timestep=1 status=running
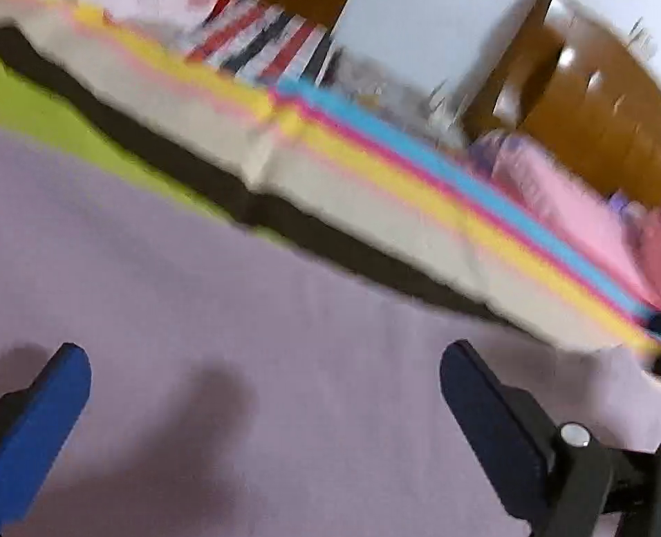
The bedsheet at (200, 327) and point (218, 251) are 3.7cm apart.
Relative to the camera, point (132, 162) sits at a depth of 20.7cm.
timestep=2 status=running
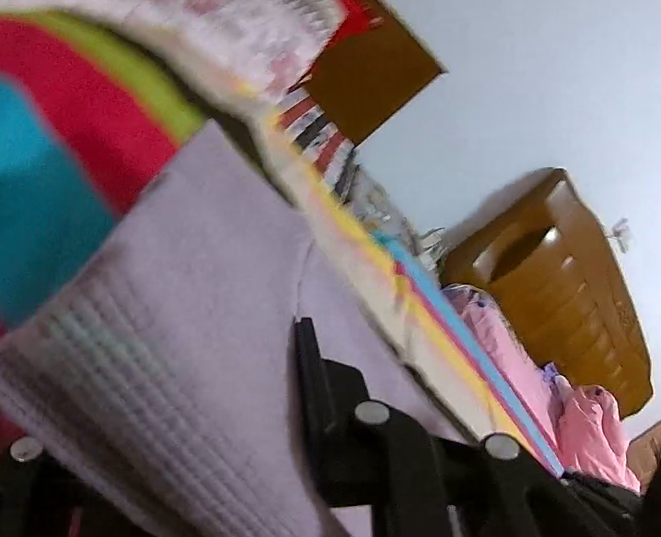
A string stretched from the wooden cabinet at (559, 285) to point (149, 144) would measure 182.7cm.
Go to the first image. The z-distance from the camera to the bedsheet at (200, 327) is 16.2cm.
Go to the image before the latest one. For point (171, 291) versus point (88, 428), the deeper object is point (171, 291).
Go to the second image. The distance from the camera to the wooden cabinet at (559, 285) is 165.3cm.
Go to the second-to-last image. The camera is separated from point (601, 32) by 120.4cm.
